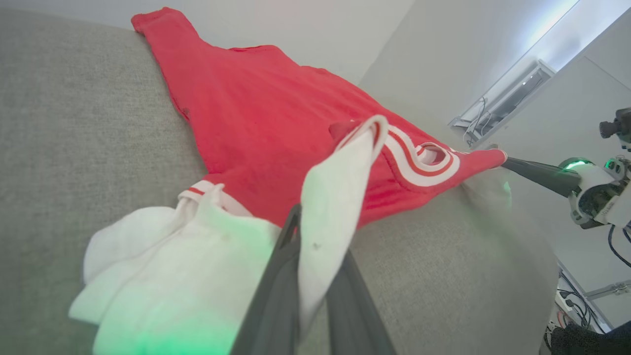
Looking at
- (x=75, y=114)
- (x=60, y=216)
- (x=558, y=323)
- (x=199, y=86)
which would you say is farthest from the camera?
(x=558, y=323)

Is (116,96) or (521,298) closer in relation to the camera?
(116,96)

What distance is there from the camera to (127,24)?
0.35 metres

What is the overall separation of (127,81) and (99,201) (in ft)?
0.38

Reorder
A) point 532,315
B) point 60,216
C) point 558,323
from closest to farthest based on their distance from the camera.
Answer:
point 60,216
point 532,315
point 558,323

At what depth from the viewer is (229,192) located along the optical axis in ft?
0.49

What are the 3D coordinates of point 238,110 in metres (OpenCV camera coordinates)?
(-0.063, -0.051, 0.202)

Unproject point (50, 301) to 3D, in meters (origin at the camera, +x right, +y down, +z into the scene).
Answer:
(-0.114, 0.056, 0.097)

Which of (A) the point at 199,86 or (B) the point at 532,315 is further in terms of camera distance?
(B) the point at 532,315

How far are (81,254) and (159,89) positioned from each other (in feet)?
0.46

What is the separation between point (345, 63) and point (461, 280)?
579 millimetres

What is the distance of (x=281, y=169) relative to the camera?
17.8 cm

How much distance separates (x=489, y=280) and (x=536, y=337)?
0.268 ft

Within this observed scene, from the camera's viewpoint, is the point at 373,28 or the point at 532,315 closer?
the point at 532,315

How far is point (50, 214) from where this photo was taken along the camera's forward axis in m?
0.12

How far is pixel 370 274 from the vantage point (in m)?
0.18

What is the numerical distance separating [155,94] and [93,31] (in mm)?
111

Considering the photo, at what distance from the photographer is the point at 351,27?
57.0 centimetres

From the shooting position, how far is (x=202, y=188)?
0.15m

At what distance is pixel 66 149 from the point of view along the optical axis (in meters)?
0.14

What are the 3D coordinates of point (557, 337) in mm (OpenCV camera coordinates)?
(773, 528, 711)

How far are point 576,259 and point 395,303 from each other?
149.2 centimetres

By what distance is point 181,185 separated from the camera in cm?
15.4
